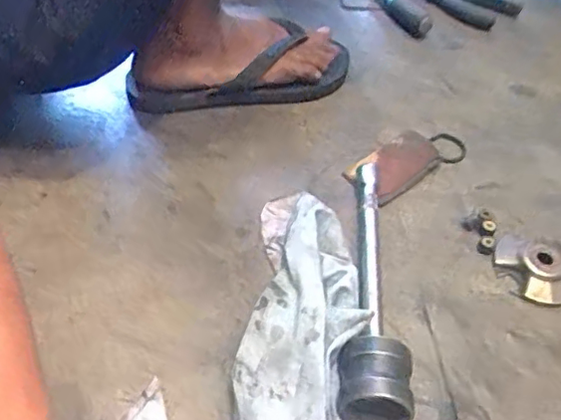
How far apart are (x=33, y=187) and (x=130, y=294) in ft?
0.509

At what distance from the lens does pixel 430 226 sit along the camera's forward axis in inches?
22.15

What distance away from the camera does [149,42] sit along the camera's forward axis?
2.018ft

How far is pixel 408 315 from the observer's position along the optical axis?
1.680ft

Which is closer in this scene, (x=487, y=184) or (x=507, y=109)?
(x=487, y=184)

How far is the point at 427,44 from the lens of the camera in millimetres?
720

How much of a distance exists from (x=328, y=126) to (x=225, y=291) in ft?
0.707

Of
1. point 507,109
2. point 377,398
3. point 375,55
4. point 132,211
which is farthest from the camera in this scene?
point 375,55

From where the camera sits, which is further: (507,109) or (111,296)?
(507,109)

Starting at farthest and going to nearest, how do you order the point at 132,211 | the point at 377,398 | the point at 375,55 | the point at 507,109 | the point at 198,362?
the point at 375,55, the point at 507,109, the point at 132,211, the point at 198,362, the point at 377,398

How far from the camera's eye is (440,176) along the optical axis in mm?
597

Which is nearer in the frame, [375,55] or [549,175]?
[549,175]

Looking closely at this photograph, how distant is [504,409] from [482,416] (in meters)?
0.018

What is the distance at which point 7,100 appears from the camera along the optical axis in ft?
2.079

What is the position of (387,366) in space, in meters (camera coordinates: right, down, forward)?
(0.072, 0.106, 0.416)

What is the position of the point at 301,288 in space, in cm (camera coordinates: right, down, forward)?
(1.6, 6.1, 47.3)

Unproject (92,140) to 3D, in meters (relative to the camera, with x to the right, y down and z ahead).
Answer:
(-0.198, -0.073, 0.637)

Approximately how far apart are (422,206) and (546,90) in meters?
0.239

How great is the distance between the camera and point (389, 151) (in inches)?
23.75

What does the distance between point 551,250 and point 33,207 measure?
468 mm

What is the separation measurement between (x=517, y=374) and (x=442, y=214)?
159 mm

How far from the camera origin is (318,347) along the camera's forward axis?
435 millimetres

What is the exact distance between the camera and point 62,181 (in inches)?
23.43
